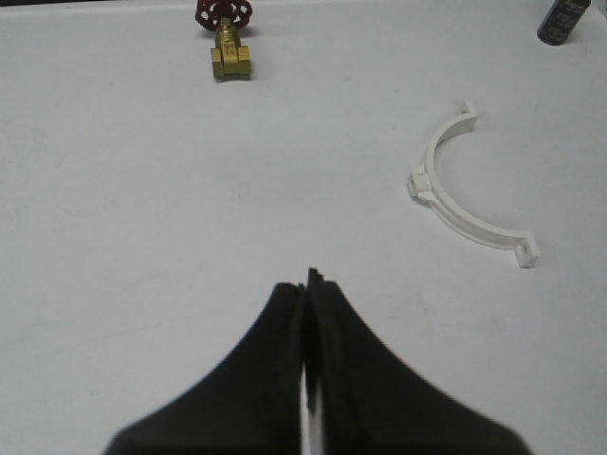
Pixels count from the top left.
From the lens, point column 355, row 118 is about 41 centimetres away.
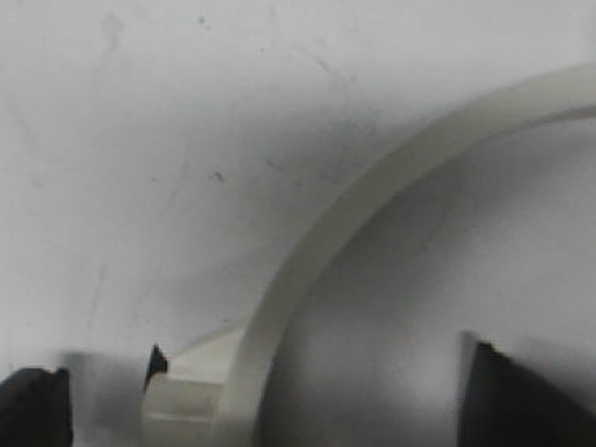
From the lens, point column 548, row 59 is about 13 centimetres away.
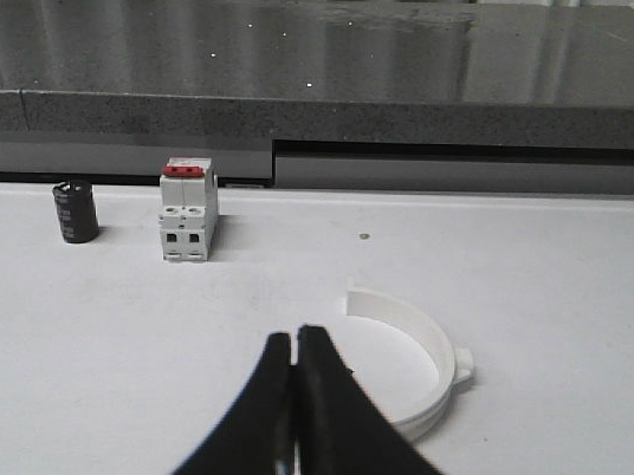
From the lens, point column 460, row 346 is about 39 centimetres away.
